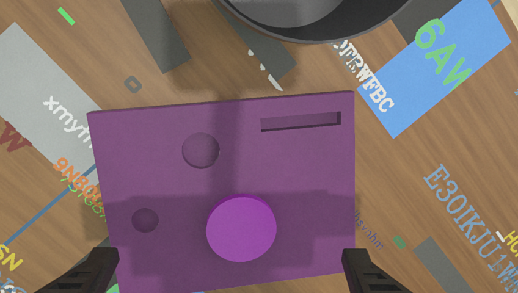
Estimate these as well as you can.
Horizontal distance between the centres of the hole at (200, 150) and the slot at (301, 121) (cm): 5.7 centimetres
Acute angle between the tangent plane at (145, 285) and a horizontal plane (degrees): 0°
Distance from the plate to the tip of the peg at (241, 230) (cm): 0.6 centimetres
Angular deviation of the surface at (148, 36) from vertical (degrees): 90°
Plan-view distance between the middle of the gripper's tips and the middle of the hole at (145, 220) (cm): 4.7 centimetres
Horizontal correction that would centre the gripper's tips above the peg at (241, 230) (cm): 2.0 centimetres
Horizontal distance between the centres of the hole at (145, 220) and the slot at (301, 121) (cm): 10.3 centimetres
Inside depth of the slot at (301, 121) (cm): 0.7 centimetres
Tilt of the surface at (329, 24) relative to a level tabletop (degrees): 76°
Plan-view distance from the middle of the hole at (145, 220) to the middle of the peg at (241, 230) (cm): 5.4 centimetres
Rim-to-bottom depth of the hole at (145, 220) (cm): 0.4 centimetres
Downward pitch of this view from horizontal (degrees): 75°
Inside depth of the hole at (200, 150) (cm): 0.5 centimetres
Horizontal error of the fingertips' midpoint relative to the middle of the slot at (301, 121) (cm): 6.0 centimetres
